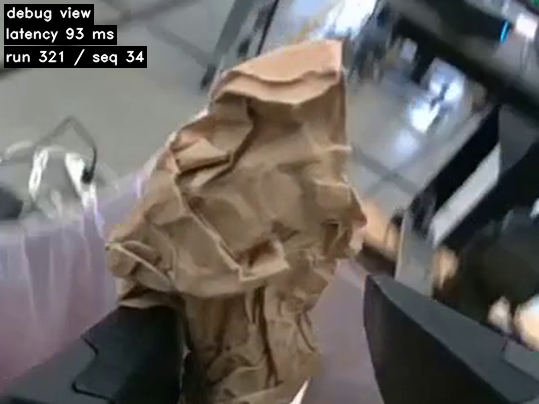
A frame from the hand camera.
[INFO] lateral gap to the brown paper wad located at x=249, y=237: left 0.3 in
